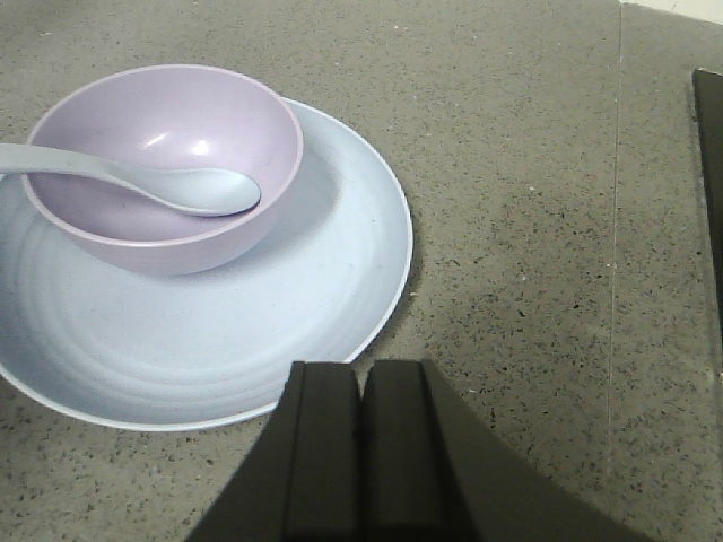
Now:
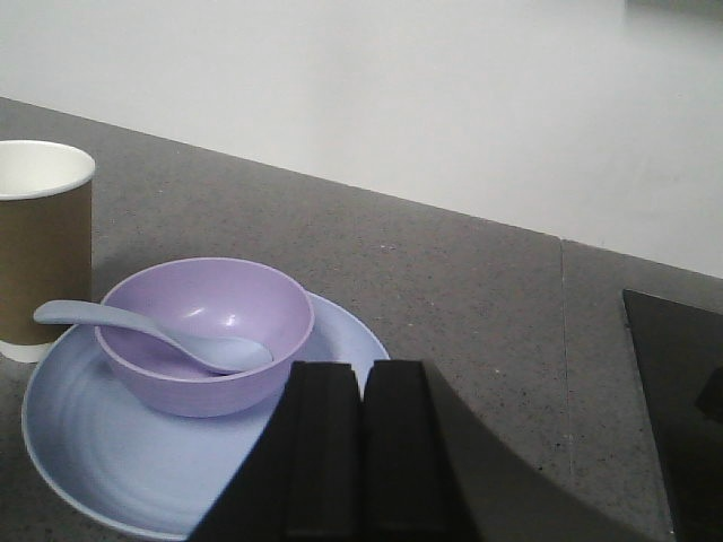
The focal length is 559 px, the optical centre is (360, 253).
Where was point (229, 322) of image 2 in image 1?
[203, 150]
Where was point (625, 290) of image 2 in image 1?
[696, 71]
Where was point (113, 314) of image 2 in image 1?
[45, 157]
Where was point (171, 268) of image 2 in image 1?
[117, 82]
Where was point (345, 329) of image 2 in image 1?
[347, 149]
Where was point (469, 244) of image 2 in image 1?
[504, 17]
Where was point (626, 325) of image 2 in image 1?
[693, 118]
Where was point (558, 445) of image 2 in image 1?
[599, 277]
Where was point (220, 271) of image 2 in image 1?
[183, 83]
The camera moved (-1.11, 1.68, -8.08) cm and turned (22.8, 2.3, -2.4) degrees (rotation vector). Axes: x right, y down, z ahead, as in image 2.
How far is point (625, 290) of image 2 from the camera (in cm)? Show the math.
In image 1: (696, 71)
Lens distortion: small
With the camera's turn undone = (696, 71) rotated by (-22.8, -2.3, 2.4) degrees = (655, 314)
Shift in x = 655 - 625 = 30 px
Pixels from centre = 655 - 360 = 295 px
Depth = (focal length * move right - pixels from centre * move ahead) / shift = (559 * (-1.11) - 295 * (-8.08)) / 30 = (-620.49 - (-2383.6)) / 30 = 1763.11 / 30 = 58.8 cm
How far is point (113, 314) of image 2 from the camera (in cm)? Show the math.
In image 1: (45, 157)
Lens distortion: small
With the camera's turn undone = (45, 157) rotated by (-22.8, -2.3, 2.4) degrees = (12, 369)
Shift in x = 12 - 113 = -101 px
Pixels from centre = 12 - 360 = -348 px
Depth = (focal length * move right - pixels from centre * move ahead) / shift = (559 * (-1.11) - (-348) * (-8.08)) / (-101) = (-620.49 - 2811.84) / (-101) = -3432.33 / (-101) = 34.0 cm
